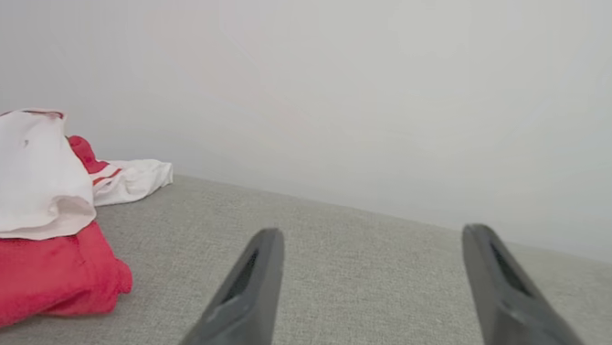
Pixel [174, 26] is how far from the camera?
57.8 centimetres.
In the actual world, pixel [119, 91] is how far from pixel [379, 205]?
37.3 centimetres.
Going by depth from the camera, is pixel [26, 213] the nearer one relative to pixel [575, 112]? True or false?
True.
Depth check: which is nearer the camera, pixel [379, 205] or pixel [517, 321]?
Pixel [517, 321].
